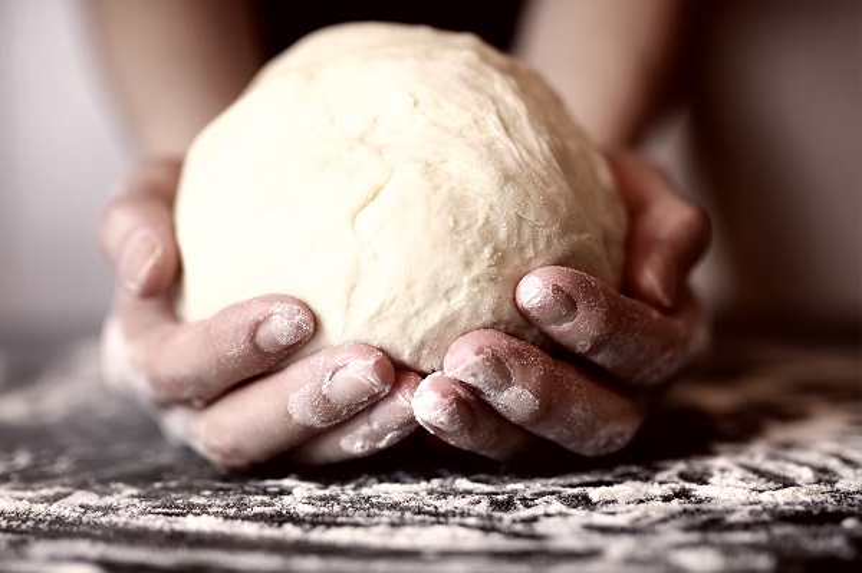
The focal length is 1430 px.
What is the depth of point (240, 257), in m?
0.40
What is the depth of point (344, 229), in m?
0.39
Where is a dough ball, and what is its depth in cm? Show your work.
Location: (391, 191)
Edge pixels: (180, 196), (611, 187)
Size in the image = √((611 − 180)² + (196 − 187)²) = 431 px
Real size ≈ 12.2 cm
Distance = focal length × real size ÷ size in the image = 1430 × 12.2 ÷ 431 = 40.5 cm
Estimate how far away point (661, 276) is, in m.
0.43
